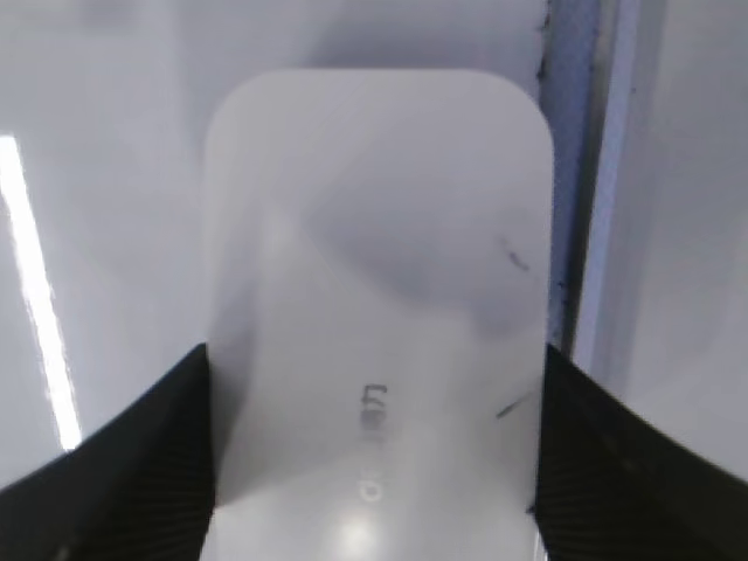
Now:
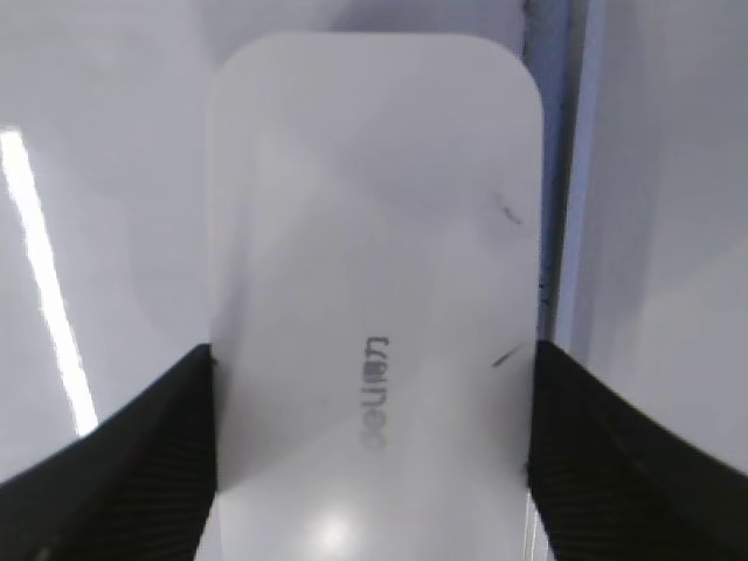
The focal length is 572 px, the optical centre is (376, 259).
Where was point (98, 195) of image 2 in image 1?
[29, 164]
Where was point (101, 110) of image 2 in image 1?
[31, 58]
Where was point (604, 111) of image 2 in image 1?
[642, 71]
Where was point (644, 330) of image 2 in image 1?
[679, 336]
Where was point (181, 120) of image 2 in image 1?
[130, 72]
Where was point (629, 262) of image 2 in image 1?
[664, 256]
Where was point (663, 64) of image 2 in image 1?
[713, 16]
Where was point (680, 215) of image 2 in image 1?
[727, 200]
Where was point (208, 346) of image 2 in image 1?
on the gripper
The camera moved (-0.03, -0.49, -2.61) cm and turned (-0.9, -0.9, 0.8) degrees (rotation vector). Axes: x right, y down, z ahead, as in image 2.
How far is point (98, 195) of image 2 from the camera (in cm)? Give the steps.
In image 1: (29, 164)
Lens distortion: small
Without the rotation = (29, 164) rotated by (0.9, 0.9, -0.8) degrees = (39, 160)
Parallax in x = 39 - 98 = -59 px
Pixels from centre = 39 - 376 = -337 px
Depth = (focal length * move right - pixels from centre * move ahead) / parallax = (572 * (-0.03) - (-337) * (-2.61)) / (-59) = (-17.16 - 879.57) / (-59) = -896.73 / (-59) = 15.2 cm
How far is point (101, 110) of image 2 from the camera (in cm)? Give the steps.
In image 1: (31, 58)
Lens distortion: small
Without the rotation = (31, 58) rotated by (0.9, 0.9, -0.8) degrees = (38, 55)
Parallax in x = 38 - 101 = -63 px
Pixels from centre = 38 - 376 = -338 px
Depth = (focal length * move right - pixels from centre * move ahead) / parallax = (572 * (-0.03) - (-338) * (-2.61)) / (-63) = (-17.16 - 882.18) / (-63) = -899.34 / (-63) = 14.3 cm
